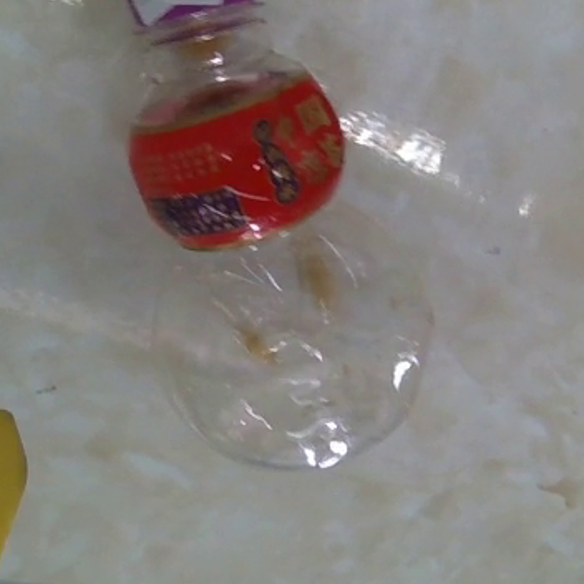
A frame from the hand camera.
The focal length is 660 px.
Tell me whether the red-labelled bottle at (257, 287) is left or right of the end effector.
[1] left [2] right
1
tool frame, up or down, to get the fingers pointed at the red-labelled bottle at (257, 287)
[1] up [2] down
2
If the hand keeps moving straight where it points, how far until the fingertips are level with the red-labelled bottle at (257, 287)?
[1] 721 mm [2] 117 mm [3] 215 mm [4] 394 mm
2
